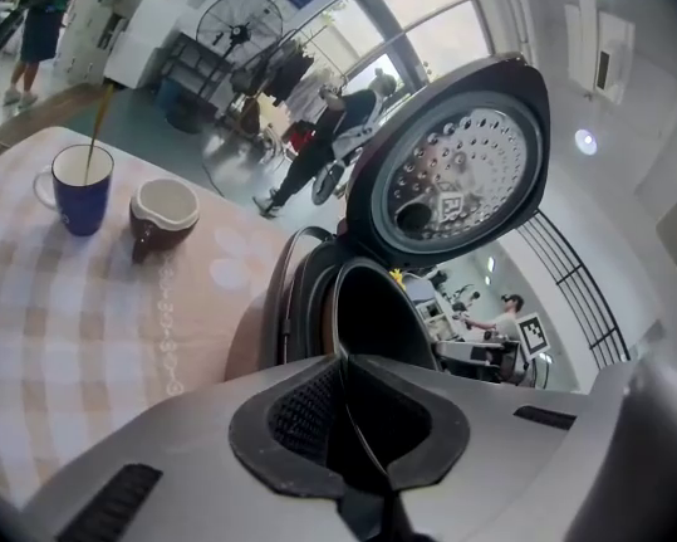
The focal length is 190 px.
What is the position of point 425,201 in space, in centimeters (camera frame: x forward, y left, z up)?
(16.1, -8.0, 6.4)

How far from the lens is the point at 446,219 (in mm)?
179

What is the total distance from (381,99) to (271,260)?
1.573 metres

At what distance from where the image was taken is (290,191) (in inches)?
63.65

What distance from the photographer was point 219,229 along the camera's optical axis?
0.316 meters

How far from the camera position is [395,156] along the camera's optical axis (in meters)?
0.143

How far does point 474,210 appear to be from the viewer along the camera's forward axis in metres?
0.170

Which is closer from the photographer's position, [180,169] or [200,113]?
[180,169]

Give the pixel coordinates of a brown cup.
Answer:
(162,214)

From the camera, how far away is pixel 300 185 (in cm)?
157.8

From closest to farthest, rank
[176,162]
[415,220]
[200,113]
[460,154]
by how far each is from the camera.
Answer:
[460,154] < [415,220] < [176,162] < [200,113]

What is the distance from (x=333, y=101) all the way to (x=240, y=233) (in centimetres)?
143.0

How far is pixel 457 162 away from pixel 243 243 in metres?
0.363

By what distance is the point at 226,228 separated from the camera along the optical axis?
1.093 ft

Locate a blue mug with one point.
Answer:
[83, 188]

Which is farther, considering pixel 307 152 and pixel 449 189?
pixel 307 152

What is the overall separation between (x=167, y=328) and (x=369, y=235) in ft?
0.876

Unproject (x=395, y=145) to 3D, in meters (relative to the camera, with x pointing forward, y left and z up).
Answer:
(0.138, -0.047, 0.105)

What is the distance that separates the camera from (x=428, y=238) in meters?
0.193
